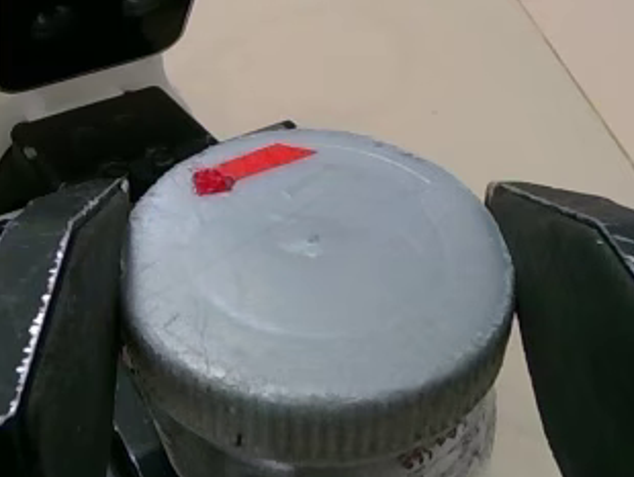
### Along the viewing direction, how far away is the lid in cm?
9.1 centimetres

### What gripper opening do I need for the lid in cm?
4.3 centimetres

